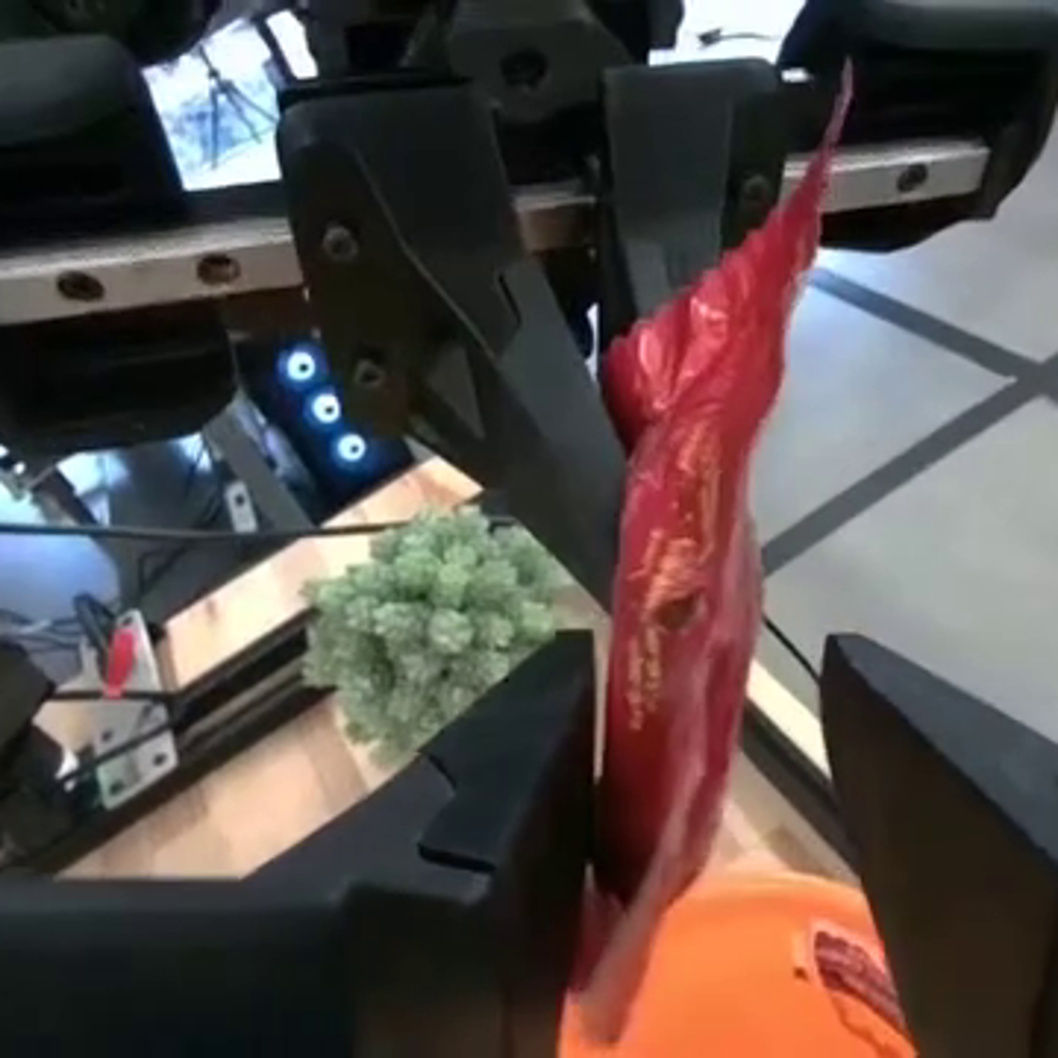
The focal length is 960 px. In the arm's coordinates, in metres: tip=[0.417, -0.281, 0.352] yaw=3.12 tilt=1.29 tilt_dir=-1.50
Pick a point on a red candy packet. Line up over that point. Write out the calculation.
Red candy packet: pixel (686, 574)
Where the gripper would land: (736, 683)
Offset right in the image ≈ 0.000 m
Offset up in the image ≈ -0.008 m, ignoring height (the point only appears above the landing spot because of the viewpoint)
Image right, in the arm's axes = (cos(yaw), sin(yaw)) = (cos(3.12), sin(3.12)) = (-1.000, 0.022)
Image up, in the arm's axes = (-sin(yaw), cos(yaw)) = (-0.022, -1.000)
Move = offset right × image right + offset up × image up = 0.000 × (-1.000, 0.022) + (-0.008) × (-0.022, -1.000) = (0.000, 0.008) m
New position = tip + move = (0.417, -0.281) + (0.000, 0.008) = (0.417, -0.273) m
Distance to move = √(0.000² + 0.008²) = 0.008 m
Lined up before the move (within 0.02 m)? 0.008 < 0.02, so yes
